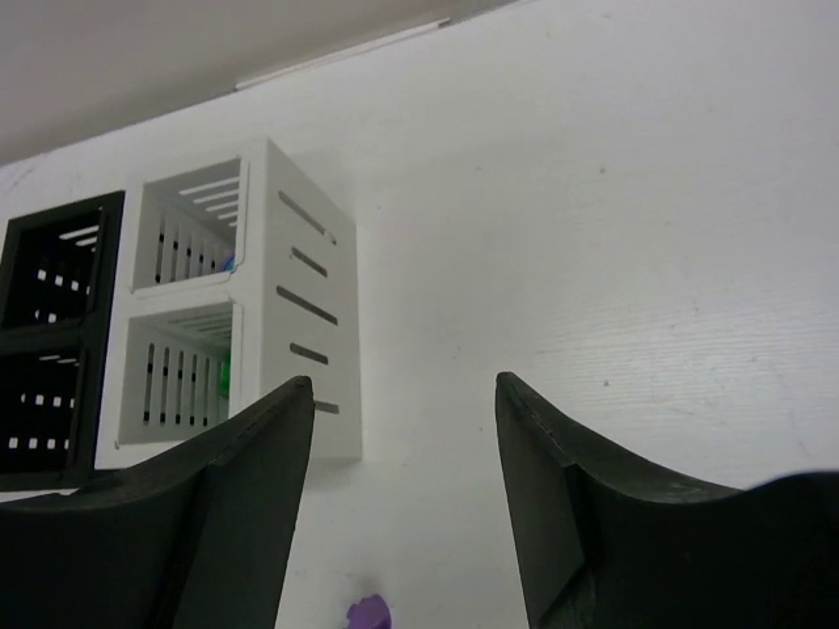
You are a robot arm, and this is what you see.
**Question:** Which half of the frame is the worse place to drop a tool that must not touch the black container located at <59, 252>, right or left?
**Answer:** left

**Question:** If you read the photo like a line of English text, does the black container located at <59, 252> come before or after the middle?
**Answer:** before

